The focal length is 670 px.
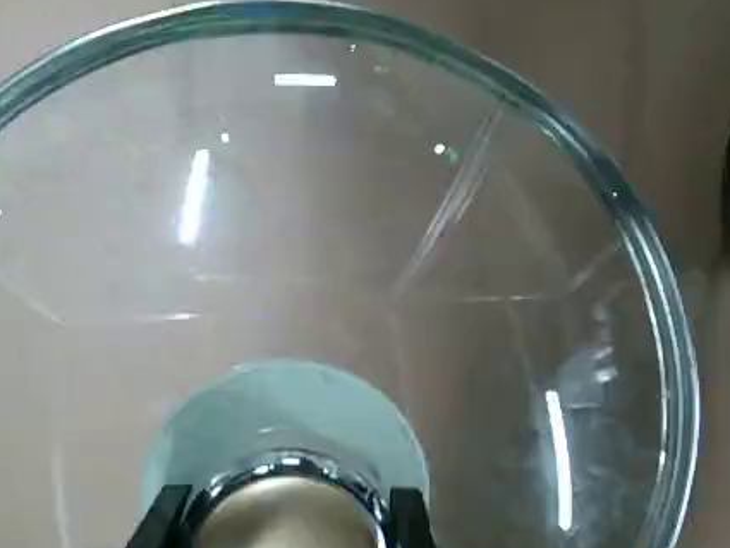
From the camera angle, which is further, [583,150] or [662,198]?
[662,198]

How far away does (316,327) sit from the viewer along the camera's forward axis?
0.412 m

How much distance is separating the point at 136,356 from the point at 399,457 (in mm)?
291

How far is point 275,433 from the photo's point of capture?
14.7cm

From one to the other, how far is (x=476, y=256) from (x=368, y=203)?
64mm

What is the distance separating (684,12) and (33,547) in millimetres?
531

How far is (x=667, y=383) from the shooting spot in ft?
0.664

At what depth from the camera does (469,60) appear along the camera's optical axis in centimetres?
19.8

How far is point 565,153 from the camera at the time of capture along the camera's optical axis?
206 millimetres

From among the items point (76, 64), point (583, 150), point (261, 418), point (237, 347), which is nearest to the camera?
point (261, 418)

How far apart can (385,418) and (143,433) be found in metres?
0.329

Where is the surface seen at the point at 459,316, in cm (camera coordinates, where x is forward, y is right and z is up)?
(39.5, 5.5, -2.6)

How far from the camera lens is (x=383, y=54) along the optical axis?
233 millimetres

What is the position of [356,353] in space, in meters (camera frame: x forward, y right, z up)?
(0.426, -0.006, -0.051)

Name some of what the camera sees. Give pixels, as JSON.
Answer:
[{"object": "glass lid", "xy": [294, 191]}]

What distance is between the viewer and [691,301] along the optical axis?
460mm

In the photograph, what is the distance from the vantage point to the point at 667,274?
197mm

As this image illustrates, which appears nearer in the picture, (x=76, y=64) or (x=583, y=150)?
(x=76, y=64)
